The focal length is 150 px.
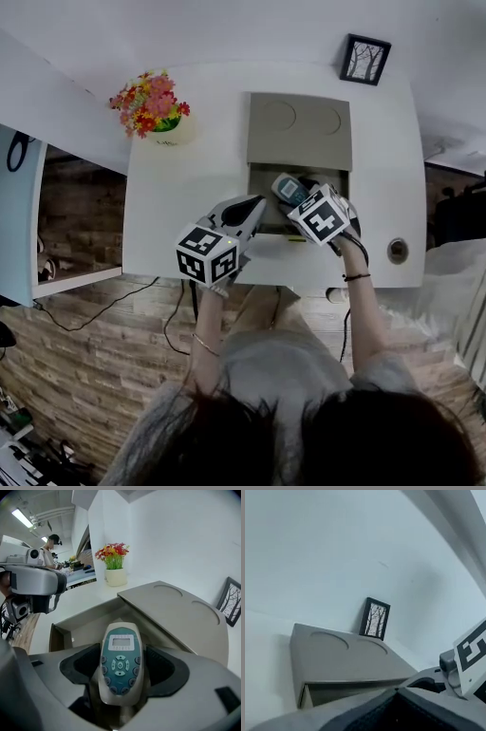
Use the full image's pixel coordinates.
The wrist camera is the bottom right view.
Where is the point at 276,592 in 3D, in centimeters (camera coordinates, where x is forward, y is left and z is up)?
(40.7, 25.9, 5.4)

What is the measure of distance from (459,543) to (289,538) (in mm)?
841

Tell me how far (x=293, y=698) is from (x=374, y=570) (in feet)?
1.490

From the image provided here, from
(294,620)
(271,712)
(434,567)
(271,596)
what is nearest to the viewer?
(271,712)

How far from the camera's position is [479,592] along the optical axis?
102.9cm

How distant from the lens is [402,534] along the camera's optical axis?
530 mm

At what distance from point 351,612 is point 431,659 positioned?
72.4cm

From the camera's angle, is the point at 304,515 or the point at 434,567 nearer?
the point at 304,515

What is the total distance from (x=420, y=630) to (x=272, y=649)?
2.274 feet

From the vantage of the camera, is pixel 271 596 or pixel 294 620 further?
pixel 294 620

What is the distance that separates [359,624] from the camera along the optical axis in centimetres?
56.7

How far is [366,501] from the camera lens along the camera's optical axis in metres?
0.429

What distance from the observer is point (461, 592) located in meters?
0.863

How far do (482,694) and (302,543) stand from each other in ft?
1.620

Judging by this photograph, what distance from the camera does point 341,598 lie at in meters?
0.504

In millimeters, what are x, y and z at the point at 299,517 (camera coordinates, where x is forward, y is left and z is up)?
(370, 191, 258)

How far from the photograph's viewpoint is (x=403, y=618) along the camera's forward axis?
0.668m

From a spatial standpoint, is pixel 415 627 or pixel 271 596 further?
pixel 415 627

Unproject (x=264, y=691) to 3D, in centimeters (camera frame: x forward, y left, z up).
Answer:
(18.5, 15.4, -11.6)

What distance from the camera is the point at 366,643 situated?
14.35 inches

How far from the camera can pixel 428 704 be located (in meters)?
0.072

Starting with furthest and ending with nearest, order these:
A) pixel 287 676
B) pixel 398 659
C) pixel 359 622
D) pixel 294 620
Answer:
1. pixel 359 622
2. pixel 294 620
3. pixel 398 659
4. pixel 287 676

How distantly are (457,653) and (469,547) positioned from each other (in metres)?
0.957
